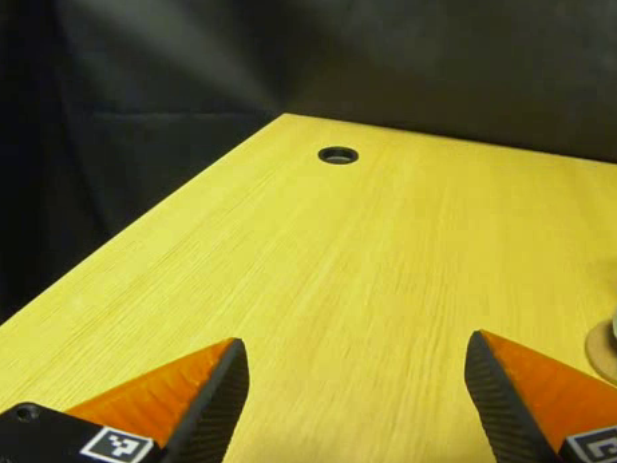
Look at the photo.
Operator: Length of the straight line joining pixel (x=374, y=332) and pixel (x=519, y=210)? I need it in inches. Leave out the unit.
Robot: 10.5
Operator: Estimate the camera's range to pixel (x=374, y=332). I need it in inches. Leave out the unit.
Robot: 11.5
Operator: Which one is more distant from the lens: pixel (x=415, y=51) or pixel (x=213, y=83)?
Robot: pixel (x=213, y=83)
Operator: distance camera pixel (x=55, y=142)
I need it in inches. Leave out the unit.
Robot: 25.9
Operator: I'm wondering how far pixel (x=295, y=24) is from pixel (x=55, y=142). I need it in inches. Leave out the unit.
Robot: 18.9
